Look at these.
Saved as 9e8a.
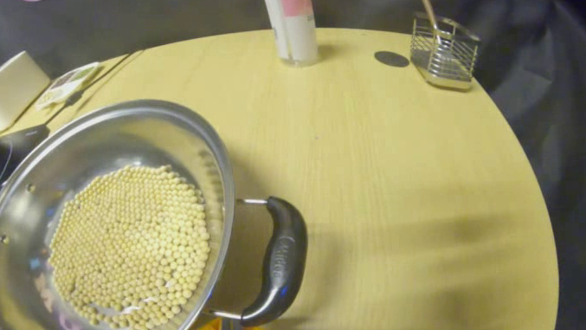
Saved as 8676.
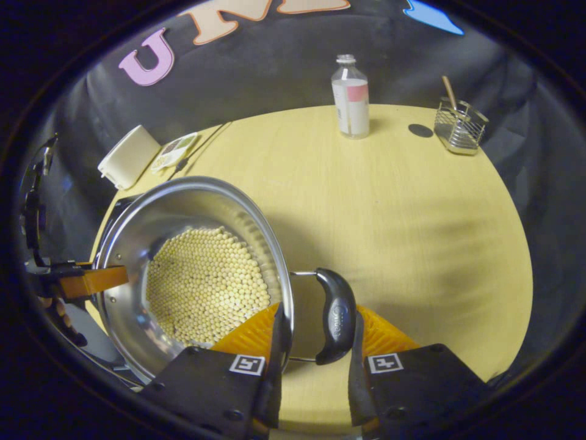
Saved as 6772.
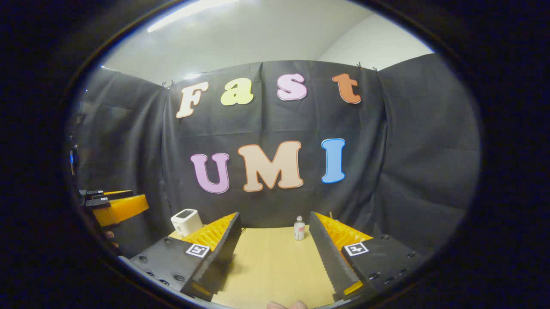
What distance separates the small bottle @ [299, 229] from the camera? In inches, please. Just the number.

26.2

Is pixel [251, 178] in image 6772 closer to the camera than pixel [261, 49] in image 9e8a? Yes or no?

no

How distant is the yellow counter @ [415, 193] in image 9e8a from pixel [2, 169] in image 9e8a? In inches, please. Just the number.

21.1

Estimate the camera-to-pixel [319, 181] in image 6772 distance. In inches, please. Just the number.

33.1

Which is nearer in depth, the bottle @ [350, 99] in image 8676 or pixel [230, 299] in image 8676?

pixel [230, 299] in image 8676

